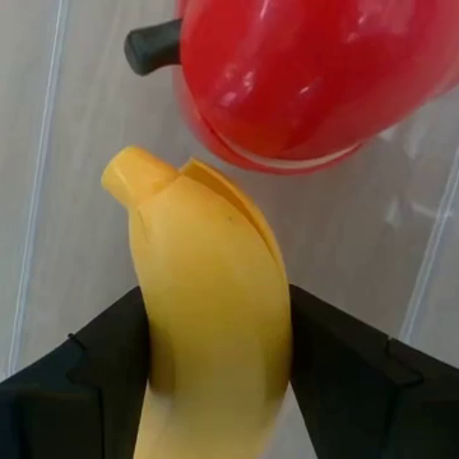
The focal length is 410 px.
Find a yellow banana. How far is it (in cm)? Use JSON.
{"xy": [207, 259], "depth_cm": 8.3}
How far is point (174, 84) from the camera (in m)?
0.126
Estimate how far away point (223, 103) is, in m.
0.082
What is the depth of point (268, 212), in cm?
12.5
